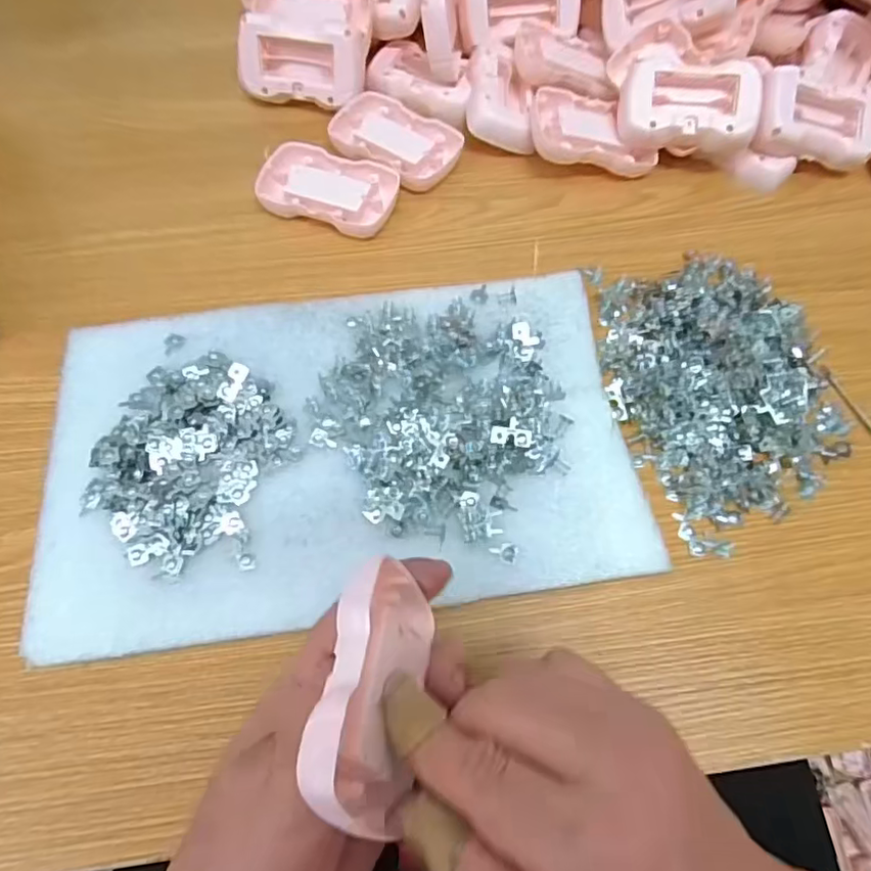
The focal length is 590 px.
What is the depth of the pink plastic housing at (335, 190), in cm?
39.0
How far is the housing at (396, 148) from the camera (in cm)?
40.8
